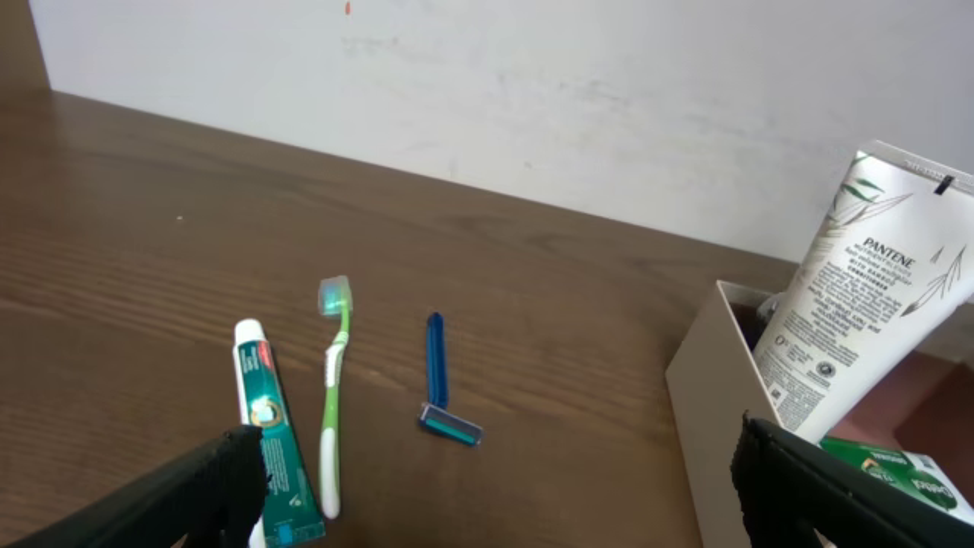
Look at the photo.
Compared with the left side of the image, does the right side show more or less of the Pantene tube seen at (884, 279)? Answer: more
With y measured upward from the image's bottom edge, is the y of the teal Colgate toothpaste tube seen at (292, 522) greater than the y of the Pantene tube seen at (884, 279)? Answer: no
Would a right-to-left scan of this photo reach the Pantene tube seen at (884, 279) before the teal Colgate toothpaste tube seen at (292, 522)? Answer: yes
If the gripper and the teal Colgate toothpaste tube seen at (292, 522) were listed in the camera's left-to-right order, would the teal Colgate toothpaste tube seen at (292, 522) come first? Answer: yes
